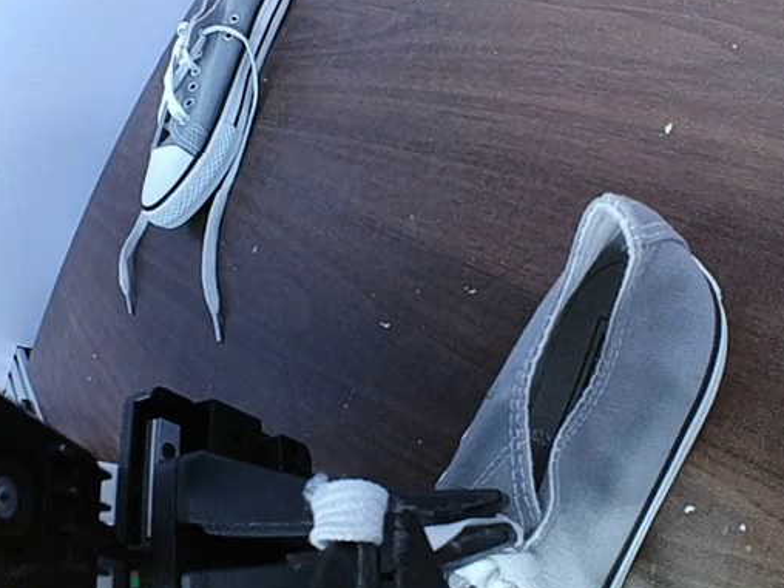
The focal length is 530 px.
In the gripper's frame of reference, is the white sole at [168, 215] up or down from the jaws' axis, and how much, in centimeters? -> 4.7 cm down
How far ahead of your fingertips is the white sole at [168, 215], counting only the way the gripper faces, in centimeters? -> 28.1 cm
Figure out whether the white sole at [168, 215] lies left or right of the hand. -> left
